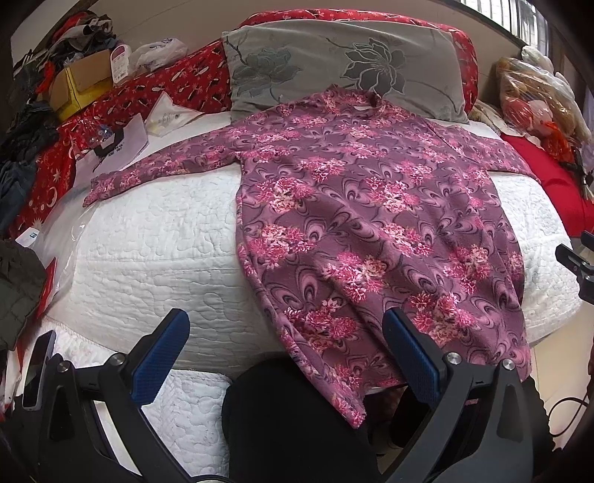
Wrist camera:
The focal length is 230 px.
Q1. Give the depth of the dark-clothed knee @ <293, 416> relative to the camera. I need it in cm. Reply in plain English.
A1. Maybe 14.8 cm.

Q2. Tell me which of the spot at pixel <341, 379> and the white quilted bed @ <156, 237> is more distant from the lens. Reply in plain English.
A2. That's the white quilted bed @ <156, 237>.

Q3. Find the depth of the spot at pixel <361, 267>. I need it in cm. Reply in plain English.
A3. Roughly 22.1 cm from the viewpoint.

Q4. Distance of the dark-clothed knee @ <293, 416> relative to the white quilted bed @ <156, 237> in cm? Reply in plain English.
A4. That's roughly 26.2 cm.

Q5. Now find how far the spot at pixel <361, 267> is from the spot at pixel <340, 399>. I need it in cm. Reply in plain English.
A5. Approximately 12.7 cm.

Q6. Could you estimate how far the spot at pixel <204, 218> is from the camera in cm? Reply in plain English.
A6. 27.4 cm.

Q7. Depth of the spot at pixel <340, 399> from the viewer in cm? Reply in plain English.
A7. It's roughly 15.1 cm from the lens.

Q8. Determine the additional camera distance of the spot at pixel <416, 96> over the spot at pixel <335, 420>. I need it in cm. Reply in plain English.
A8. It's 26.6 cm deeper.

